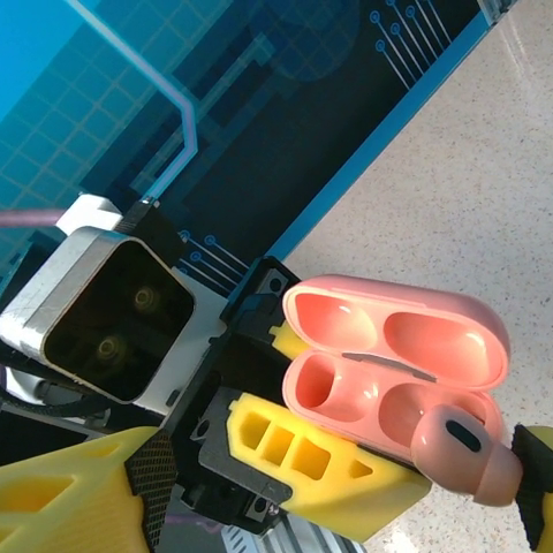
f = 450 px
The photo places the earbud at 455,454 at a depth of 8.5 centimeters.
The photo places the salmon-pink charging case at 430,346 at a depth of 10.1 centimeters.
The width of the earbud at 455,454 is 1.4 centimeters.
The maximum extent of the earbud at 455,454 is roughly 2.2 centimeters.
